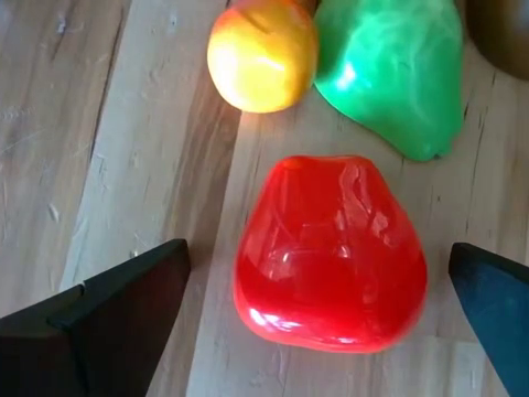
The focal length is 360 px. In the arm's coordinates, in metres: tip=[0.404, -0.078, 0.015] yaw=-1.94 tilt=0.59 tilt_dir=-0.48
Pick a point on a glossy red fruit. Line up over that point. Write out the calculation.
Glossy red fruit: at (331, 251)
Going straight down, the gripper lands at: (319, 264)
Gap right in the image: about -0.001 m
Gap up in the image: about 0.002 m
Image right, in the arm's axes = (cos(yaw), sin(yaw)) = (cos(-1.94), sin(-1.94)) = (-0.361, -0.933)
Image up, in the arm's axes = (-sin(yaw), cos(yaw)) = (0.933, -0.361)
Move = gap right * image right + gap up * image up = -0.001 * (-0.361, -0.933) + 0.002 * (0.933, -0.361) = (0.002, 0.000) m
Target = tip + move = (0.404, -0.078) + (0.002, 0.000) = (0.406, -0.078) m
Length of the move = sqrt(0.002^2 + 0.000^2) = 0.002 m
Lined up before the move (within 0.02 m)? 0.002 < 0.02, so yes
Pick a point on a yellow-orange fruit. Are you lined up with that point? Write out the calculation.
Yellow-orange fruit: at (261, 55)
Going straight down, the gripper lands at: (319, 264)
Gap right in the image: about -0.019 m
Gap up in the image: about 0.051 m
Image right, in the arm's axes = (cos(yaw), sin(yaw)) = (cos(-1.94), sin(-1.94)) = (-0.361, -0.933)
Image up, in the arm's axes = (-sin(yaw), cos(yaw)) = (0.933, -0.361)
Move = gap right * image right + gap up * image up = -0.019 * (-0.361, -0.933) + 0.051 * (0.933, -0.361) = (0.054, -0.001) m
Target = tip + move = (0.404, -0.078) + (0.054, -0.001) = (0.458, -0.079) m
Length of the move = sqrt(0.054^2 + (-0.001)^2) = 0.054 m
Lined up (within 0.02 m)? 0.054 >= 0.02, so no
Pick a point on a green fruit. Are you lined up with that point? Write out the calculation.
Green fruit: at (399, 72)
Going straight down, the gripper lands at: (319, 264)
Gap right in the image: about 0.019 m
Gap up in the image: about 0.050 m
Image right, in the arm's axes = (cos(yaw), sin(yaw)) = (cos(-1.94), sin(-1.94)) = (-0.361, -0.933)
Image up, in the arm's axes = (-sin(yaw), cos(yaw)) = (0.933, -0.361)
Move = gap right * image right + gap up * image up = 0.019 * (-0.361, -0.933) + 0.050 * (0.933, -0.361) = (0.040, -0.036) m
Target = tip + move = (0.404, -0.078) + (0.040, -0.036) = (0.444, -0.114) m
Length of the move = sqrt(0.040^2 + (-0.036)^2) = 0.054 m
Lined up (within 0.02 m)? 0.054 >= 0.02, so no
